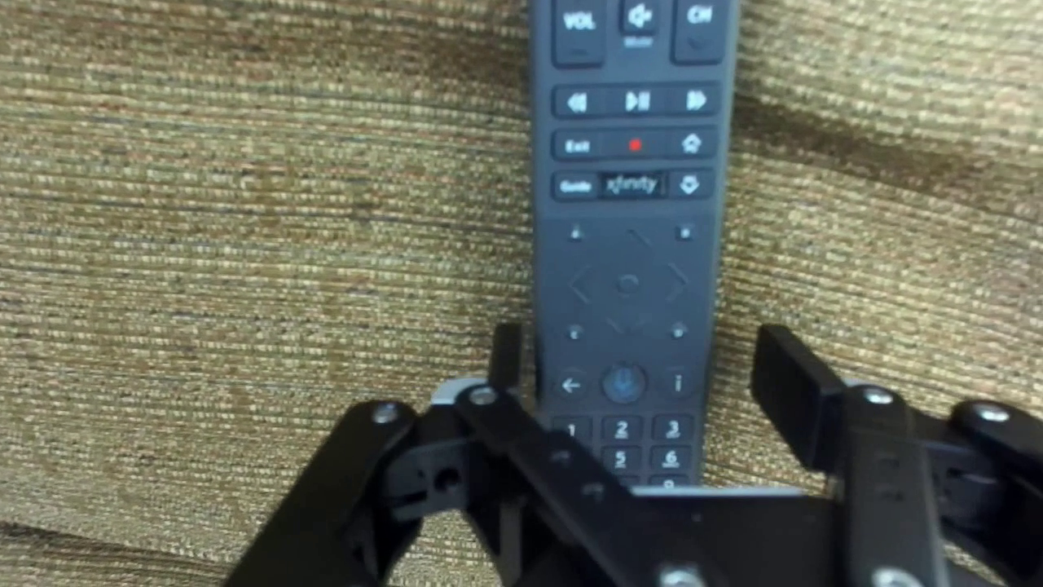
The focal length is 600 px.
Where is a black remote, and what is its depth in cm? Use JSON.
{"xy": [631, 82], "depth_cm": 12.3}
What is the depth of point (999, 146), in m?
0.143
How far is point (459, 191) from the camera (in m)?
0.158
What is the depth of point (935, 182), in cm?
14.8
